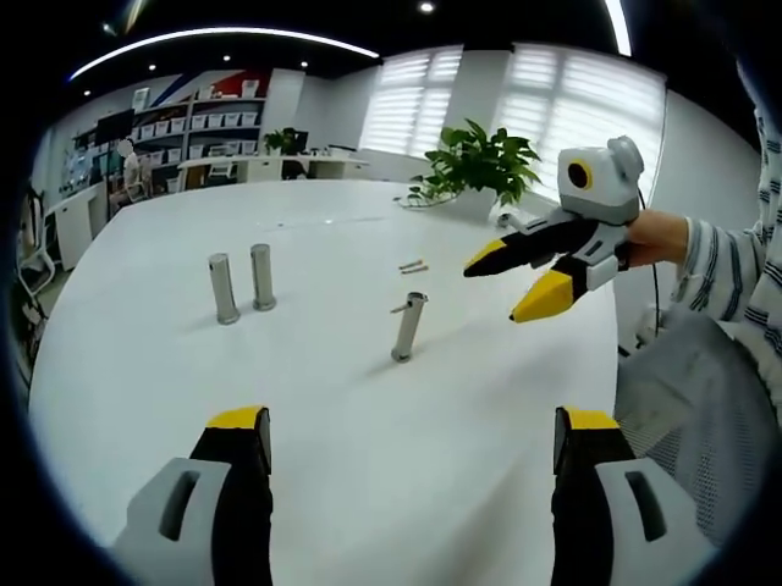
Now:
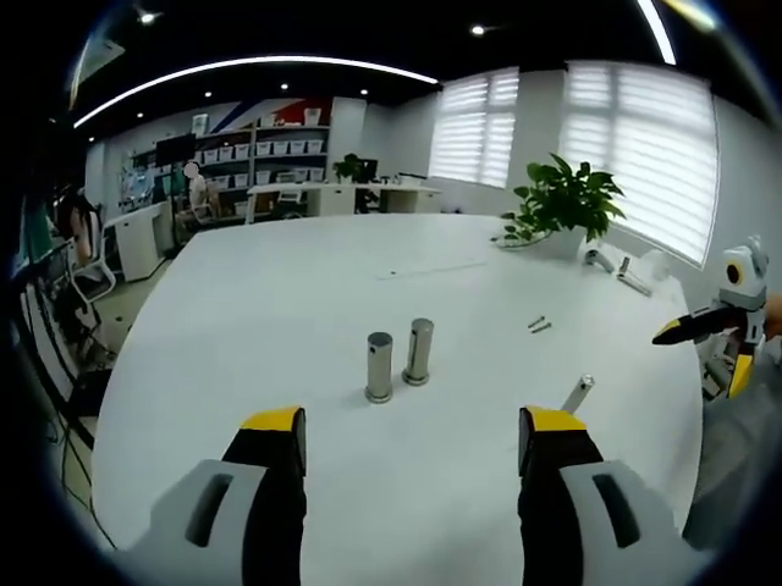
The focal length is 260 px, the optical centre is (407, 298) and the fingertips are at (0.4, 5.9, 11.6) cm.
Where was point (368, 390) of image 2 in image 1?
[219, 314]
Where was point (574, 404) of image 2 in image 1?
[412, 325]
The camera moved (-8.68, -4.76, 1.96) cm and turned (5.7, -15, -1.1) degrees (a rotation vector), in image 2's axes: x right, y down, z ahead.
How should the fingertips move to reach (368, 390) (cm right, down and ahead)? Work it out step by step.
Same point in image 1: (219, 314)
Lens distortion: too large to triangulate
Estimated depth ≈ 21.8 cm
Right of the camera ≈ -3.5 cm
Down from the camera ≈ 8.1 cm
Offset = (right, down, depth) - fingertips = (-3.5, 8.1, 21.8) - (0.4, 5.9, 11.6) = (-3.9, 2.2, 10.2) cm
Would the fingertips close on that exact spot? no
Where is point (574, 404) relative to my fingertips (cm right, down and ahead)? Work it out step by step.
Same point in image 1: (412, 325)
Lens distortion: too large to triangulate
Estimated depth ≈ 17.3 cm
Right of the camera ≈ 14.2 cm
Down from the camera ≈ 9.0 cm
Offset = (right, down, depth) - fingertips = (14.2, 9.0, 17.3) - (0.4, 5.9, 11.6) = (13.8, 3.1, 5.7) cm
Would the fingertips close on that exact spot? no
